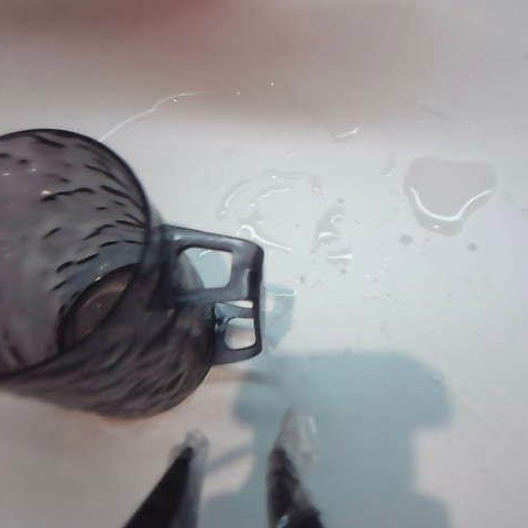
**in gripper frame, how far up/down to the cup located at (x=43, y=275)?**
Down 2.3 cm

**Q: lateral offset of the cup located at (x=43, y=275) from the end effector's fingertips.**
Left 8.4 cm

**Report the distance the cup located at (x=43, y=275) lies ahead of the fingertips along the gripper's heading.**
9.7 cm

